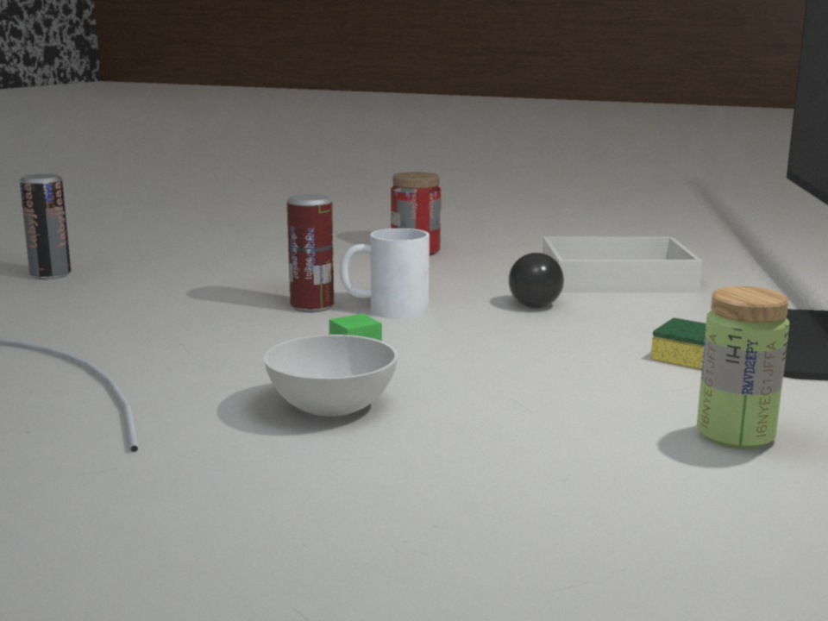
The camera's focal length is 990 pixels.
### Which object lies further away from the lens, the jar at (743, 366) or pixel (109, 384)?
It would be pixel (109, 384).

### Give the depth of the can at (45, 226) relative to the camera.
Somewhere near 129.2 centimeters.

### What's the distance between the bowl at (331, 364) and the jar at (743, 366)?
About 37.1 centimeters apart.

### The bowl at (331, 364): less than 200 centimeters from camera?
yes

### I need to know which is nearer the camera, pixel (714, 354) or the mug at (394, 272).
Pretty sure it's pixel (714, 354).

### Please determine how far apart the mug at (394, 272) and pixel (615, 153) are.
156.7 centimeters

### Tell me the distance between the can at (45, 226) and pixel (714, 354).
Best guess: 88.7 centimeters.

